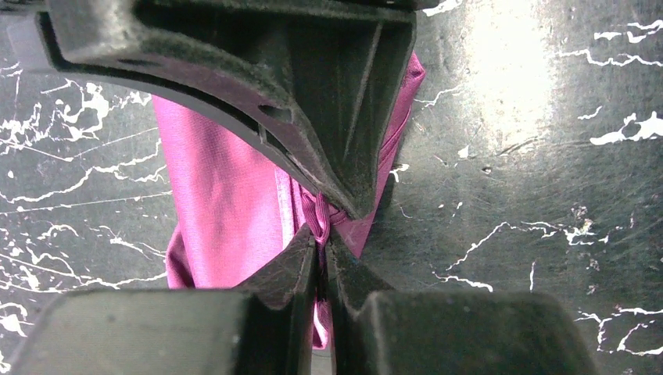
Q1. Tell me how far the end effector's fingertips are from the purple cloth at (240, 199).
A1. It measures 0.058 m.

